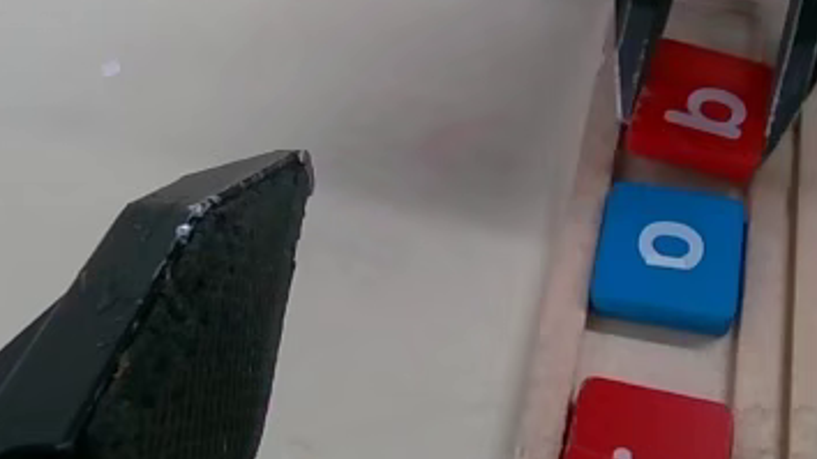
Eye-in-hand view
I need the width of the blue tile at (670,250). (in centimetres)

3.1

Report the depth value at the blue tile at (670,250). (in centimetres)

19.9

